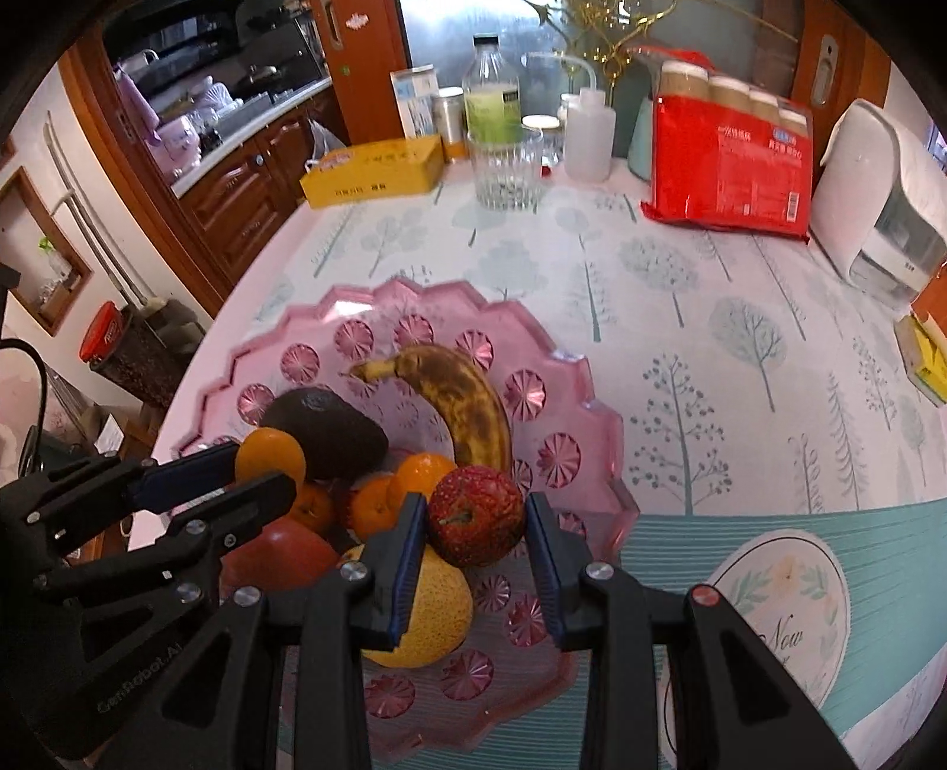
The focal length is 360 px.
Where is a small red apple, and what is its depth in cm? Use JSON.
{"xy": [477, 516], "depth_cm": 10.3}
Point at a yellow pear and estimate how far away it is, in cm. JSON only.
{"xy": [438, 616], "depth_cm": 13.6}
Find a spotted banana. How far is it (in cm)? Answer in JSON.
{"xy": [468, 403], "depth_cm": 19.4}
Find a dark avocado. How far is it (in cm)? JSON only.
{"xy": [332, 433], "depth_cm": 19.8}
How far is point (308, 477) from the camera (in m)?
0.201
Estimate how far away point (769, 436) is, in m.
0.221
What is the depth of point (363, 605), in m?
0.071
